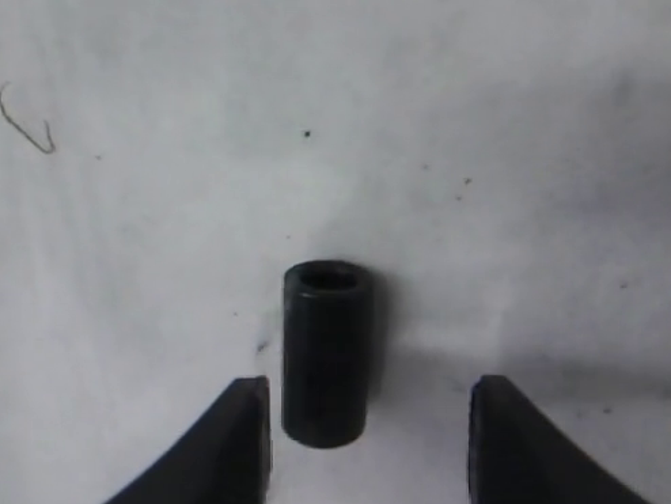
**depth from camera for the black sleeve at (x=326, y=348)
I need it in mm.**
128 millimeters

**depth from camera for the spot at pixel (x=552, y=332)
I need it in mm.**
128 millimeters

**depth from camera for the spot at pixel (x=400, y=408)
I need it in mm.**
146 millimeters

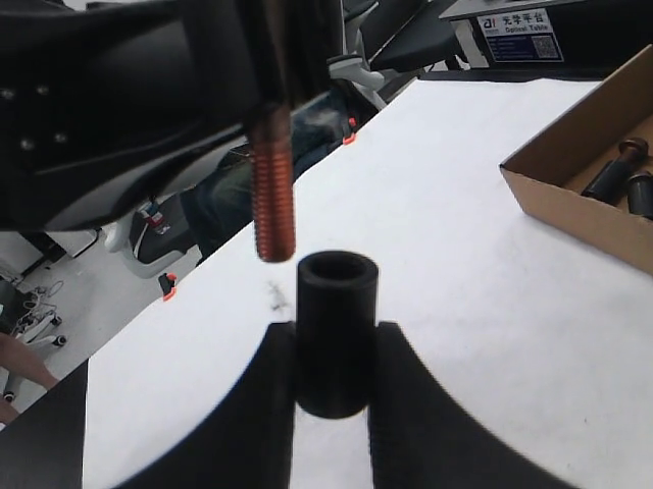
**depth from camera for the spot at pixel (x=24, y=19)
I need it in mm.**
111 millimeters

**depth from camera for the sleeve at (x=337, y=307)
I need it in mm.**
100 millimeters

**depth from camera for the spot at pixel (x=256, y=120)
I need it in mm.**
101 millimeters

